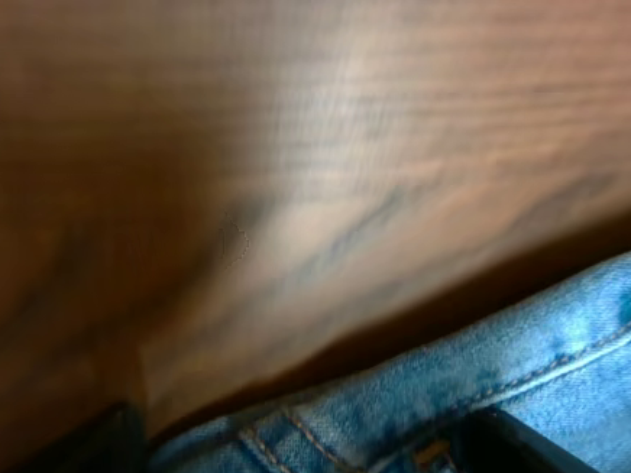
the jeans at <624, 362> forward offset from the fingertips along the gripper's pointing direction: 1.6 centimetres
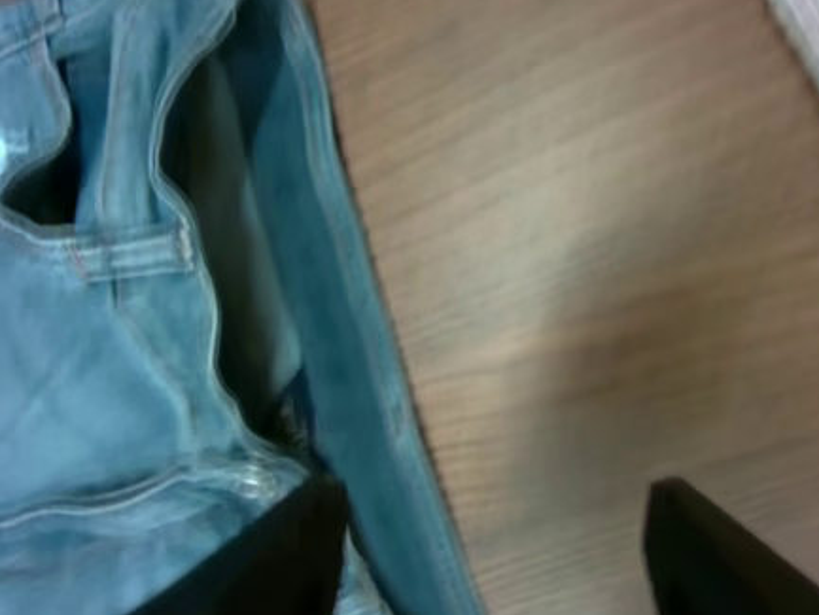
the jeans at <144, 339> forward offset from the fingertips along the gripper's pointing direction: 14.2 centimetres
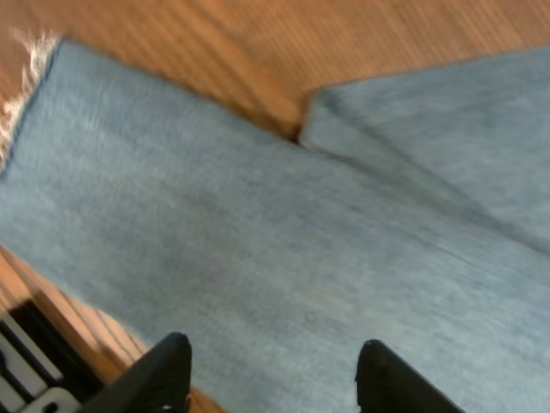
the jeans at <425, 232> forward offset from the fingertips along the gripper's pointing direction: 11.9 centimetres
